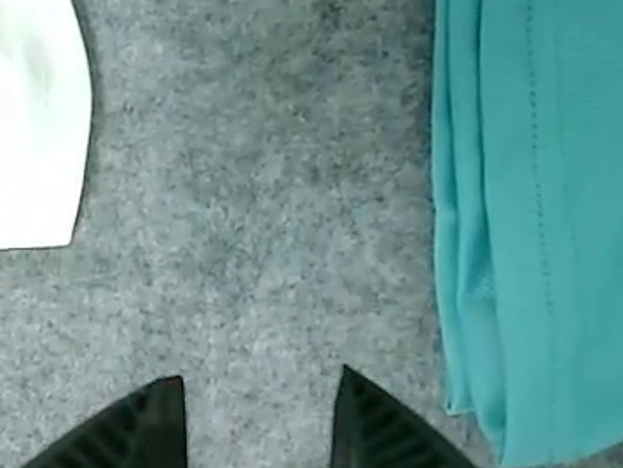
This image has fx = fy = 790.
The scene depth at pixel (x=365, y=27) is 194 millimetres.
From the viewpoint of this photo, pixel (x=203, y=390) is 207 millimetres away.
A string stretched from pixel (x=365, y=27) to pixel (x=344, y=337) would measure 78 millimetres.
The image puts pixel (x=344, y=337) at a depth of 207 millimetres.
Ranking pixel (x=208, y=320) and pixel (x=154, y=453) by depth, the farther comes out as pixel (x=208, y=320).
